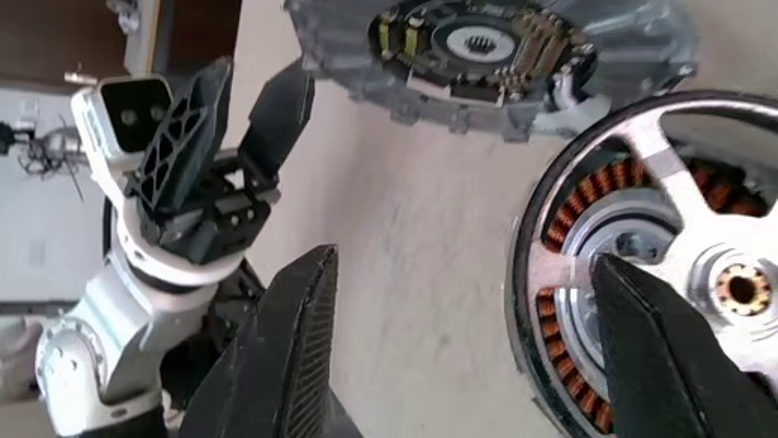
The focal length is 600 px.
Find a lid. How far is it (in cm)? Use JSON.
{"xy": [500, 29], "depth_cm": 13.8}
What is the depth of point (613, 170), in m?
0.124
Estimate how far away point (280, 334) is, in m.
0.076
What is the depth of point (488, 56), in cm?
15.1
